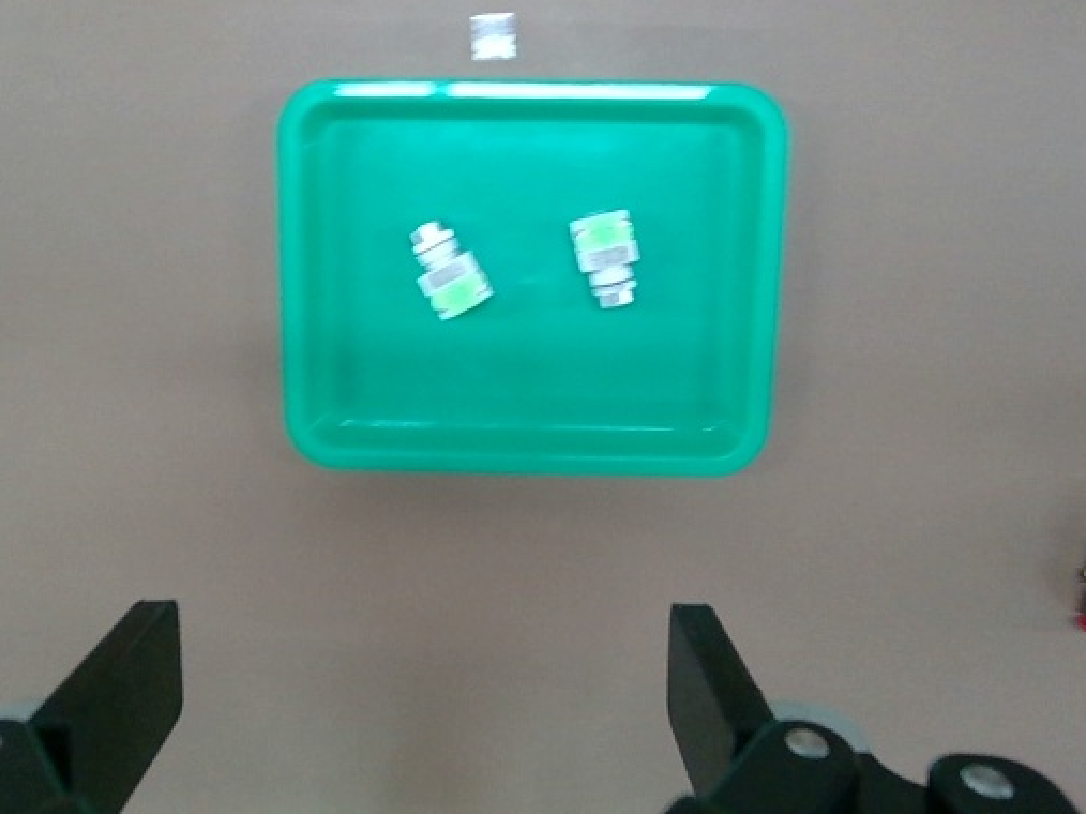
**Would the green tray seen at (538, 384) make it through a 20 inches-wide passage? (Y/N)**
Y.

